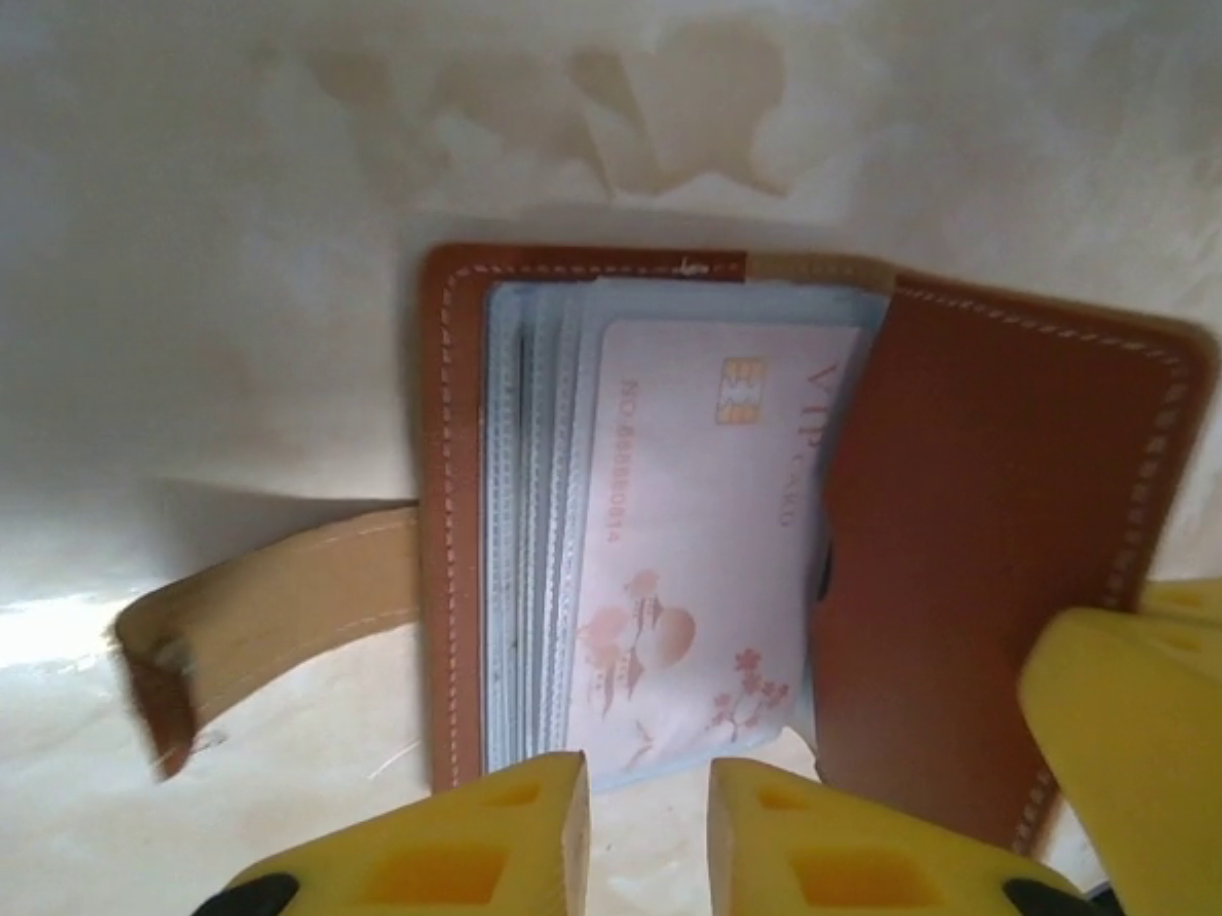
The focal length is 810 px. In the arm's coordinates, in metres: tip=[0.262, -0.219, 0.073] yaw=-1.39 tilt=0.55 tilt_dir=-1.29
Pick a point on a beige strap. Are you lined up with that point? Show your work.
Beige strap: pixel (202, 641)
Where the gripper would land: (484, 597)
Gap right in the image ≈ -0.042 m
Gap up in the image ≈ 0.011 m (as if seen from straight overhead; perspective puts the point's pixel below the landing spot)
Image right, in the arm's axes = (cos(yaw), sin(yaw)) = (cos(-1.39), sin(-1.39)) = (0.180, -0.984)
Image up, in the arm's axes = (-sin(yaw), cos(yaw)) = (0.984, 0.180)
Move = gap right × image right + gap up × image up = -0.042 × (0.180, -0.984) + 0.011 × (0.984, 0.180) = (0.003, 0.043) m
Goal = tip + move = (0.262, -0.219) + (0.003, 0.043) = (0.265, -0.176) m
Distance to move = √(0.003² + 0.043²) = 0.043 m
Lined up (within 0.02 m)? 0.043 ≥ 0.02, so no
